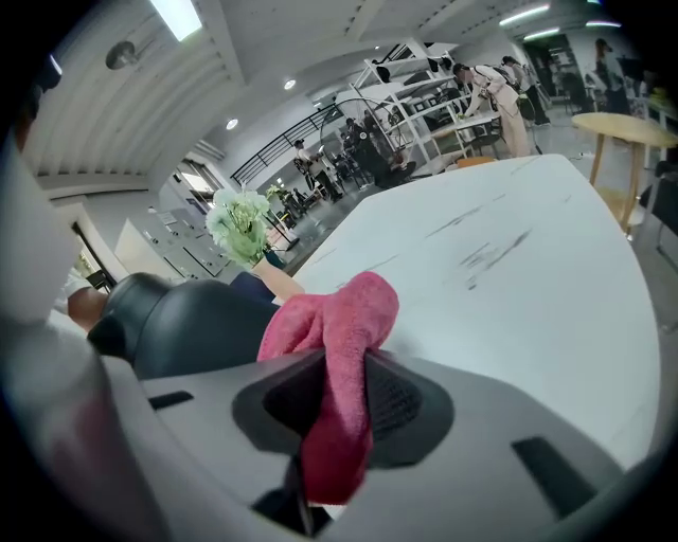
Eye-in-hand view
- Tell me which of the surface at (396, 224) and the surface at (335, 371) is more distant from the lens.
= surface at (396, 224)
- Calculate the distance from the cloth @ (337, 340) to the surface at (228, 250). I need it in cm. Digits only.
= 34.6
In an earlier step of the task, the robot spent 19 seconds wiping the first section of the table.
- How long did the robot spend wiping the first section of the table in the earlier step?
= 19 seconds
- Which has more distance from the camera: the surface at (409, 206) or the surface at (228, 250)?
= surface at (409, 206)
- I want to know how far the cloth @ (337, 340) is from the camera. I need it in cm. Digits only.
= 9.3
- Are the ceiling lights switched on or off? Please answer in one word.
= On
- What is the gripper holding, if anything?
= A pinkish-red cloth
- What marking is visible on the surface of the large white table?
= The white tabletop has dark grey, marble-like streaks.
